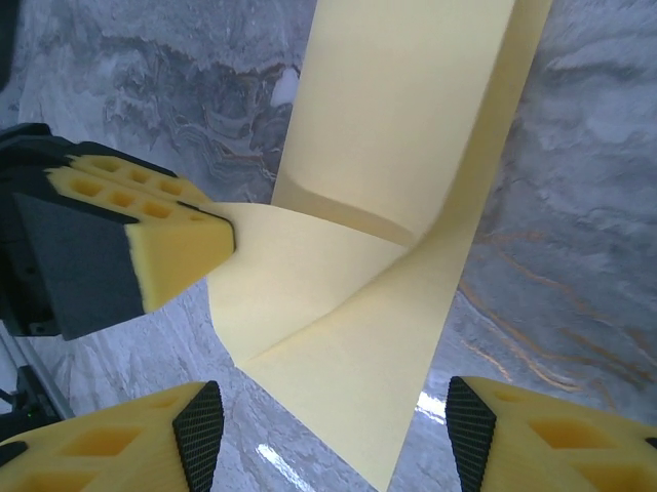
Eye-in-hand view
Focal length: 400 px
* **3D dist pixel x=17, y=89 to pixel x=77, y=322 (cm):** 56
* **farther object (pixel x=206, y=398 | pixel x=423, y=406):** pixel x=423, y=406
* **pixel x=286, y=47 camera distance (cm):** 18
* **pixel x=598, y=203 depth estimate (cm):** 10
* **Euclidean pixel x=423, y=406–pixel x=598, y=203 (cm):** 8
* **depth to pixel x=77, y=322 (cm):** 14
* **pixel x=260, y=456 depth (from camera) (cm):** 19
* **line length pixel x=286, y=47 to pixel x=260, y=456 (cm):** 19
